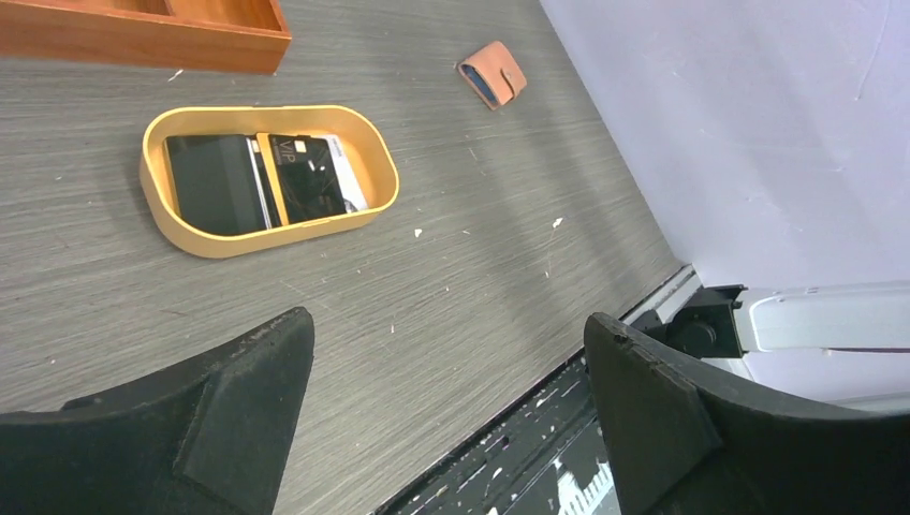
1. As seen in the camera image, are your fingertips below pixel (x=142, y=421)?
no
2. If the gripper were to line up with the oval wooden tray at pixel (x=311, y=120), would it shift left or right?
left
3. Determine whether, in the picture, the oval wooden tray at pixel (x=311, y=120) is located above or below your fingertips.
above
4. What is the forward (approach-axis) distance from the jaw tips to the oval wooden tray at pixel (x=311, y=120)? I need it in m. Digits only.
0.262
